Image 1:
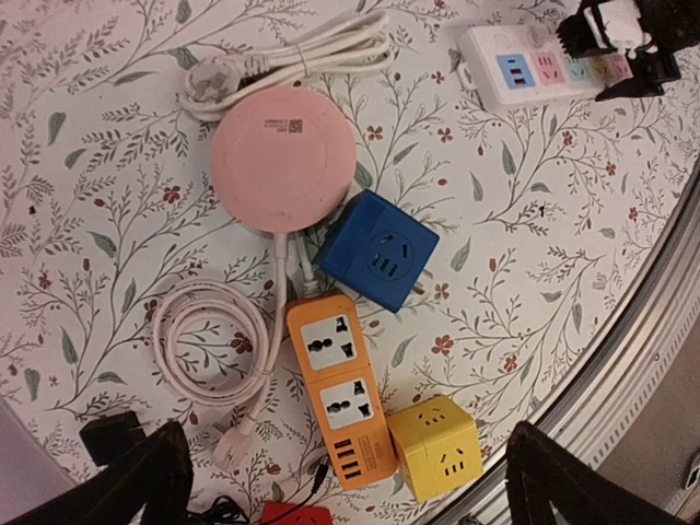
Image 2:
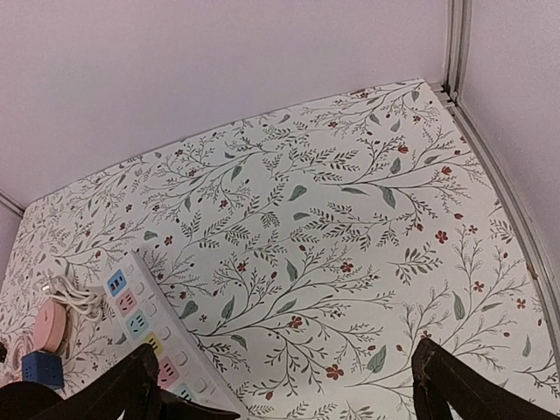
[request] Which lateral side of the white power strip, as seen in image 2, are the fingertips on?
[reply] right
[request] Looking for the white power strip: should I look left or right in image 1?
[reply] right
